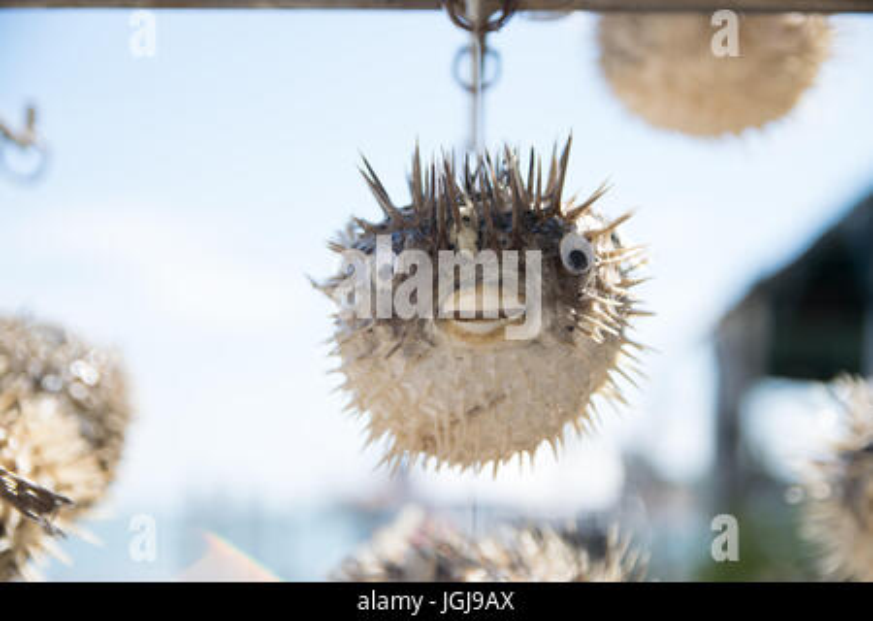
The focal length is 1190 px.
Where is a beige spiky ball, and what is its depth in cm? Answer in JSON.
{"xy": [487, 321], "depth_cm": 51.6}
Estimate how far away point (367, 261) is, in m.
0.543
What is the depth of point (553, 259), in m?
0.533
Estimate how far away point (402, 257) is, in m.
0.529
